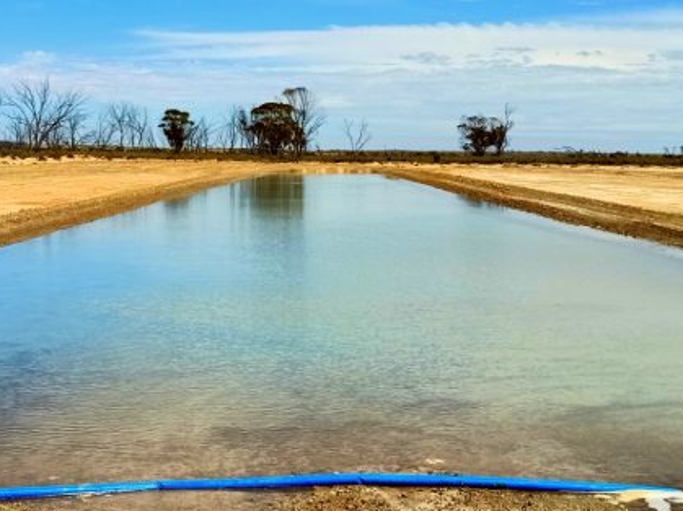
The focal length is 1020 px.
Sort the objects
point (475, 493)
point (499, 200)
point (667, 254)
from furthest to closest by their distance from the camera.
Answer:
point (499, 200) > point (667, 254) > point (475, 493)

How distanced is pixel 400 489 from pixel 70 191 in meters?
31.3

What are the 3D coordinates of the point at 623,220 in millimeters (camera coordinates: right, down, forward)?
(6920, -802, 26114)

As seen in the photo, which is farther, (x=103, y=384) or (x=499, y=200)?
(x=499, y=200)

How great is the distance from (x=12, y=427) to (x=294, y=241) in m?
13.7

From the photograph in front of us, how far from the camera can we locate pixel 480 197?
36.8m

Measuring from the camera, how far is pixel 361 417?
22.5ft

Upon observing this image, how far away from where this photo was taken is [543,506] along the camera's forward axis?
5.12 metres

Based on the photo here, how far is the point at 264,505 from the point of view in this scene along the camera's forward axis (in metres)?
5.02

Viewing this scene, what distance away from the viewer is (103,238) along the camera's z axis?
20.3 meters

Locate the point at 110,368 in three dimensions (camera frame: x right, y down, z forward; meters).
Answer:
(-1.90, 0.93, 8.19)

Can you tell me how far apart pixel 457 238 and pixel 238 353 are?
12.8 metres

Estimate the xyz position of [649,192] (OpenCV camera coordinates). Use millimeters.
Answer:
(11727, -2300, 40684)

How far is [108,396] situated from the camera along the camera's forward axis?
286 inches

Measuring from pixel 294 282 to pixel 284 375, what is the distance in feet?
19.1

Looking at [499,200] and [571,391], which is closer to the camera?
[571,391]

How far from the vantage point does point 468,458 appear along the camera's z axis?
19.6ft

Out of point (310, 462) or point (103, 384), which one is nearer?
point (310, 462)

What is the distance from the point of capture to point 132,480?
5.35 m

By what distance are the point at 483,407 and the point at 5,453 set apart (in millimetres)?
3290

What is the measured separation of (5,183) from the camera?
40.1 metres

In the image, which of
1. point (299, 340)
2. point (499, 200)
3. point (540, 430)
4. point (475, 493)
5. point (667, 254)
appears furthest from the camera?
point (499, 200)

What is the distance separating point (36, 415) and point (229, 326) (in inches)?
147
